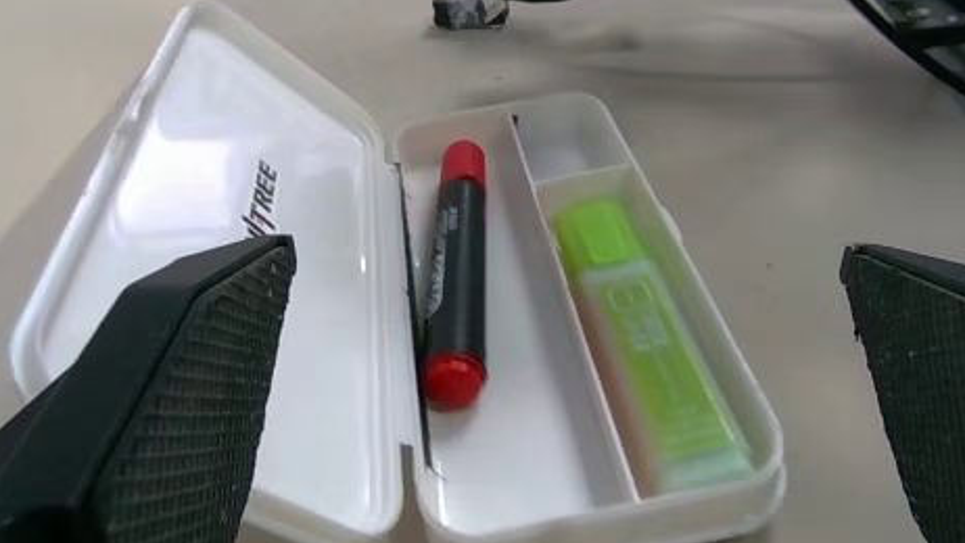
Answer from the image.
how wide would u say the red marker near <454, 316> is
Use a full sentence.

The span of the red marker near <454, 316> from edge to edge is 15 mm.

